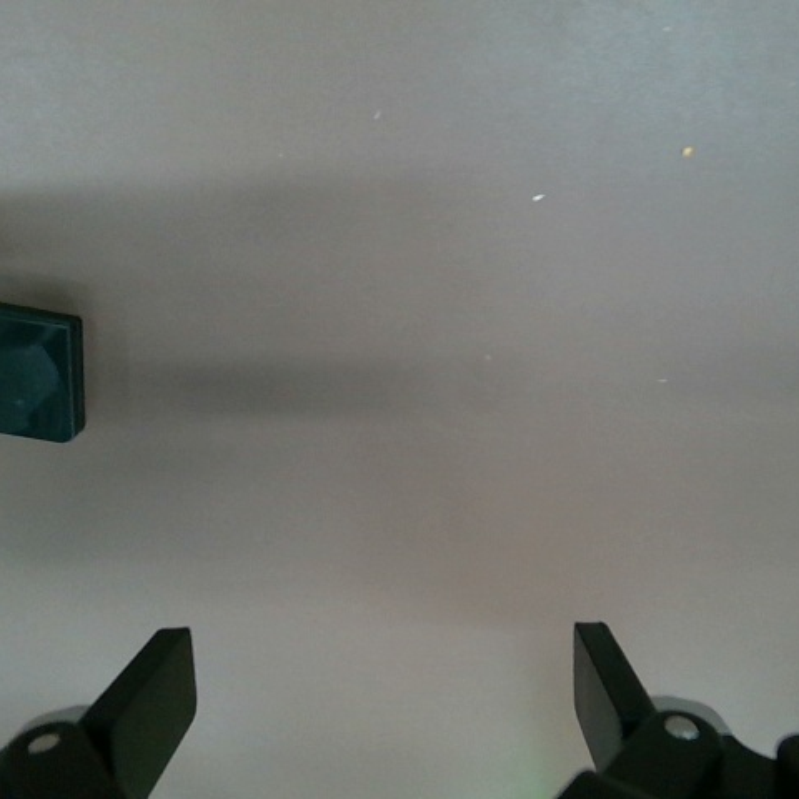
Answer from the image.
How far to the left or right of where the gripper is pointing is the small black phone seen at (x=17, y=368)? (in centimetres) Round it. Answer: 24 left
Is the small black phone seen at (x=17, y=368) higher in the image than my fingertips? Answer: yes
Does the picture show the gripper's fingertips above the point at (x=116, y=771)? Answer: yes
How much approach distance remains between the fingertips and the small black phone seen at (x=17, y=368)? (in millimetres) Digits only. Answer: 241
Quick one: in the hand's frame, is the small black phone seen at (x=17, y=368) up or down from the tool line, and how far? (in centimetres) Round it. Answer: 5 up
